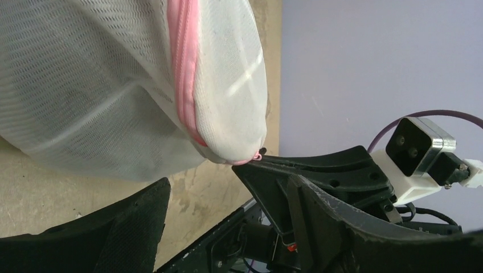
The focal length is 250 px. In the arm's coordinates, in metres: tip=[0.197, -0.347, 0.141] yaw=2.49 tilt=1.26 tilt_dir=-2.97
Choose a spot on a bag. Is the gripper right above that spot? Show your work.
Bag: at (133, 79)
Spot straight below the gripper: (147, 170)
Offset right in the image ≈ -0.050 m
Offset up in the image ≈ 0.054 m
Image right, in the arm's axes = (cos(yaw), sin(yaw)) = (cos(2.49), sin(2.49)) = (-0.795, 0.606)
Image up, in the arm's axes = (-sin(yaw), cos(yaw)) = (-0.606, -0.795)
Move = offset right × image right + offset up × image up = -0.050 × (-0.795, 0.606) + 0.054 × (-0.606, -0.795) = (0.007, -0.073) m
Target = tip + move = (0.197, -0.347) + (0.007, -0.073) = (0.204, -0.420) m
Distance to move = √(0.007² + (-0.073)²) = 0.073 m
Lined up (within 0.02 m)? 0.073 ≥ 0.02, so no
